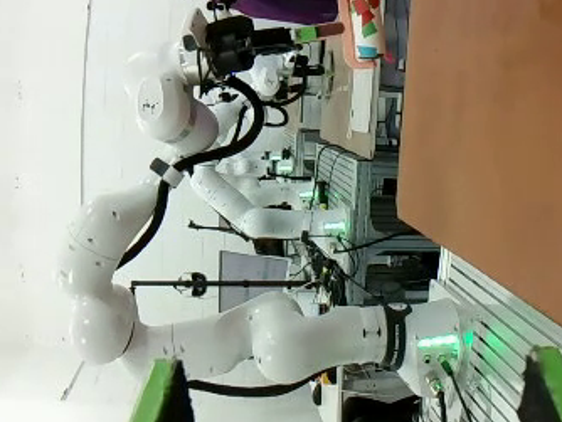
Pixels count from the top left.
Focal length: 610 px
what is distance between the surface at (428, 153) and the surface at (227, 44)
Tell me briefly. Between the surface at (428, 153) and the surface at (227, 44), the distance is 0.46 m.
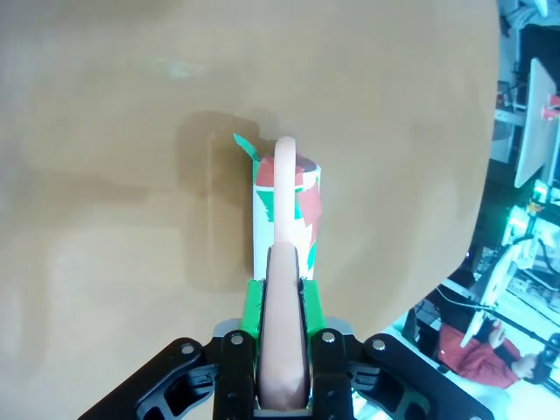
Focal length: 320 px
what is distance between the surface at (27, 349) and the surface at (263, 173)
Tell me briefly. Between the surface at (27, 349) and the surface at (263, 173), the distance is 0.21 m.
